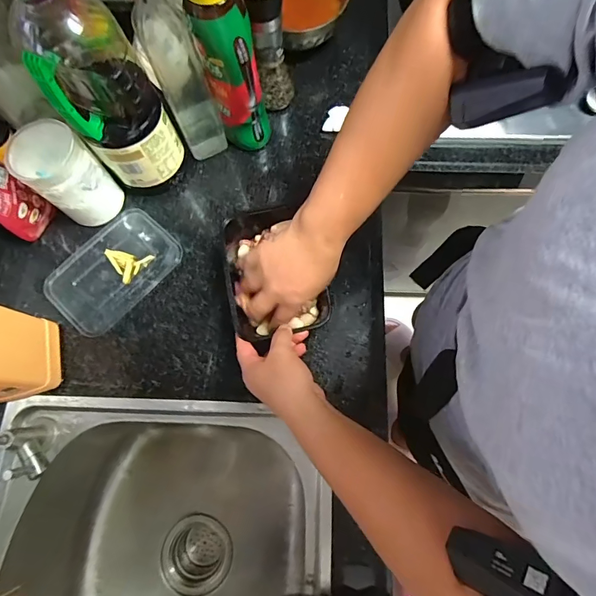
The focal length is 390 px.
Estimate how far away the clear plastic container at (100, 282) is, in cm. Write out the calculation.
Edges: (63, 318), (161, 225)
True size: about 18.4 cm
Size in the image = sqrt((161 - 63)^2 + (318 - 225)^2) = 135 px
Distance from the camera = focal length * true size / size in the image = 390 * 18.4 / 135 = 53.2 cm
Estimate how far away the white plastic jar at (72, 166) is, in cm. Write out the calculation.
Edges: (16, 131), (120, 212)
True size: about 17.3 cm
Size in the image = sqrt((120 - 16)^2 + (212 - 131)^2) = 132 px
Distance from the camera = focal length * true size / size in the image = 390 * 17.3 / 132 = 51.1 cm
